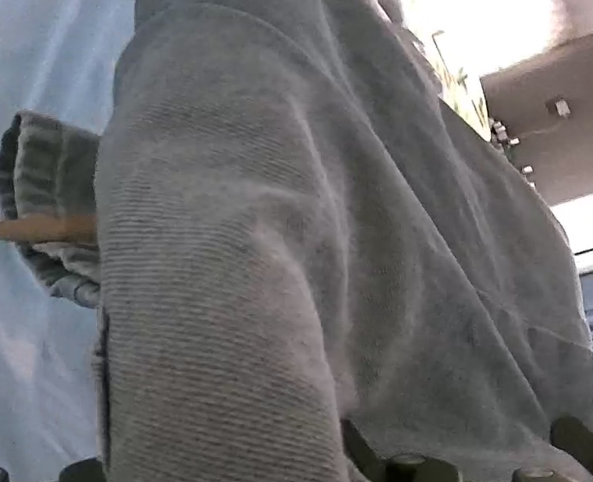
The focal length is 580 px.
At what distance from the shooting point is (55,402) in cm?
43.1

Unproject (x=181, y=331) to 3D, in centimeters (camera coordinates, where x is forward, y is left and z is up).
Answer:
(8.6, 1.7, -1.3)

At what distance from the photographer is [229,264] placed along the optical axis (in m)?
0.092

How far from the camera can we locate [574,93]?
1968mm

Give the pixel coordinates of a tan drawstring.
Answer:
(28, 228)

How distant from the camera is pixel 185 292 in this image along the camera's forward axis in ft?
0.292

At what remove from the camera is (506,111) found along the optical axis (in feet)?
6.786

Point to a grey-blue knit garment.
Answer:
(285, 199)

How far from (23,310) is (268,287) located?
0.387 m

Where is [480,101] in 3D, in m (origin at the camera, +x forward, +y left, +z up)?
(1.779, -0.586, 0.450)

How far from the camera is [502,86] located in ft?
6.450

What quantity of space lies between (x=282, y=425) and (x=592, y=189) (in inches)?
87.46

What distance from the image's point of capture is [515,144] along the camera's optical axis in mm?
2146

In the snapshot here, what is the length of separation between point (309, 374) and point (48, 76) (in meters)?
0.532

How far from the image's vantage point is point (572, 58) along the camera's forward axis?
184.1cm

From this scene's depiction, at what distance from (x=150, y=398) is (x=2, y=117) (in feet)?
1.539
